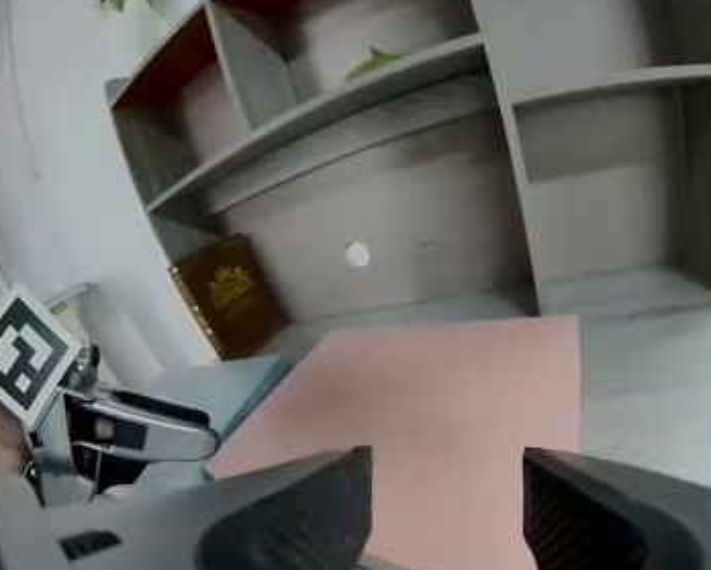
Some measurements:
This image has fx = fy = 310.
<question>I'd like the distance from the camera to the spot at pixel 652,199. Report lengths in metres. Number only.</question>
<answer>0.295</answer>
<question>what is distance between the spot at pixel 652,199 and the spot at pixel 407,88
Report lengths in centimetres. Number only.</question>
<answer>38.1</answer>
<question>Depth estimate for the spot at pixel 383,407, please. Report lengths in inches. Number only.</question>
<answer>10.0</answer>
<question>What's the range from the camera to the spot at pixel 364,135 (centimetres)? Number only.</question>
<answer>44.5</answer>
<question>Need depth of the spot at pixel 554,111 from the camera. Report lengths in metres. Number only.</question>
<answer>0.321</answer>
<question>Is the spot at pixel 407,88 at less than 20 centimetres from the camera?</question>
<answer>no</answer>
